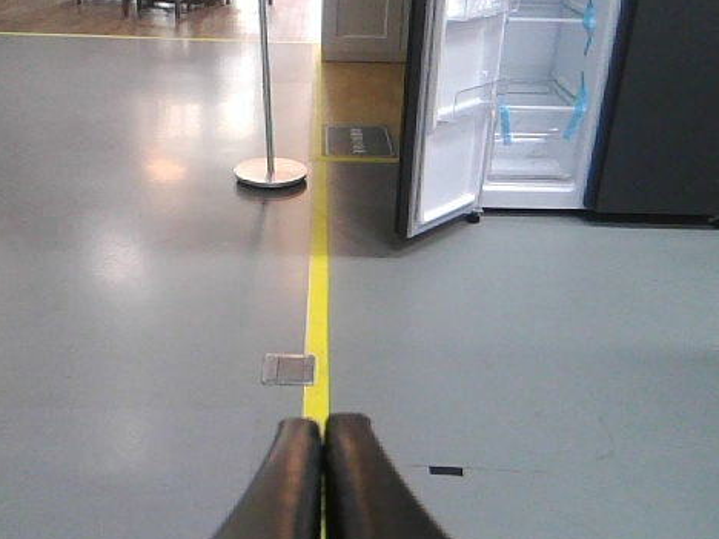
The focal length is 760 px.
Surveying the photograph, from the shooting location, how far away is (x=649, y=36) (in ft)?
7.423

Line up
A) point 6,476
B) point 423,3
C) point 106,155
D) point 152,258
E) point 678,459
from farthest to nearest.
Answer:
point 106,155 > point 152,258 > point 423,3 > point 678,459 > point 6,476

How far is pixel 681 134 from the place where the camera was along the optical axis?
2.402 metres

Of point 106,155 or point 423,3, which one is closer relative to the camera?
point 423,3

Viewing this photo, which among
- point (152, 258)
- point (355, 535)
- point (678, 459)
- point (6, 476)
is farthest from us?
point (152, 258)

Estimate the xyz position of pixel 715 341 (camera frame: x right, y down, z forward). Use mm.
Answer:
(861, 175, 1909)

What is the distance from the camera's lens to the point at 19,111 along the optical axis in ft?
11.640

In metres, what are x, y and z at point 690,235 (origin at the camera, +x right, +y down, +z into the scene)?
(1.047, -0.108, 2.482)

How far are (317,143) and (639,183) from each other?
1333 mm

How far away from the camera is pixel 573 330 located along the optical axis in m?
1.913

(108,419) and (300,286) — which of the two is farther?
(300,286)

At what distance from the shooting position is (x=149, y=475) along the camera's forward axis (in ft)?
4.557

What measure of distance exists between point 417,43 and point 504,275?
2.249 feet

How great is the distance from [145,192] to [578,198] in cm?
149.2

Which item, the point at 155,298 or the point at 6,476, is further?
the point at 155,298

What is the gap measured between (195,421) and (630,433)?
87.6 centimetres

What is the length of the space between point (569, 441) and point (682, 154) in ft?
4.211

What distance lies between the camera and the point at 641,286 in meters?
2.149

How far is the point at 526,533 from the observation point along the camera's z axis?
131.6 centimetres

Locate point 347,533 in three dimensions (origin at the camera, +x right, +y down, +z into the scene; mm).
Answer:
(-1, 30, 87)

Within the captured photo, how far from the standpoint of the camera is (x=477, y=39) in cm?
215.4

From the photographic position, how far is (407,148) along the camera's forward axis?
84.90 inches

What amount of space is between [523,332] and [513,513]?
0.621 metres
